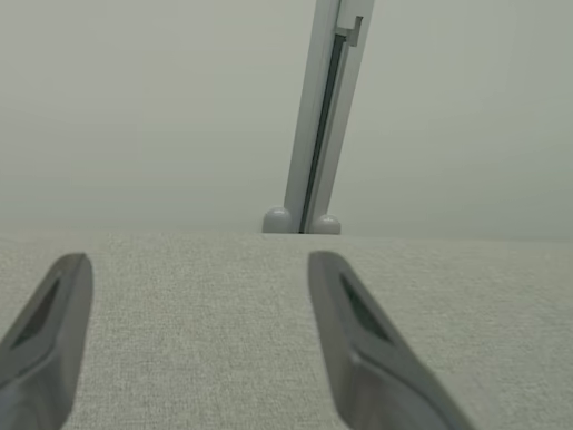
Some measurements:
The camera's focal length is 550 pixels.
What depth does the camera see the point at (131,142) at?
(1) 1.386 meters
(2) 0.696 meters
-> 2
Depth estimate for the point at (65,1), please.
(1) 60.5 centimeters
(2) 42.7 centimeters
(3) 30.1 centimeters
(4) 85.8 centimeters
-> 1
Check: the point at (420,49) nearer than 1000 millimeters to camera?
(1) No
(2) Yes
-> 2
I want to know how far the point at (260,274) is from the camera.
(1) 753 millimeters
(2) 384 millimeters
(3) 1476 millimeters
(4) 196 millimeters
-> 2
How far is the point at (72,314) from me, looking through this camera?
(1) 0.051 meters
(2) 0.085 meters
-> 2
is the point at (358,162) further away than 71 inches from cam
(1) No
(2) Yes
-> 1
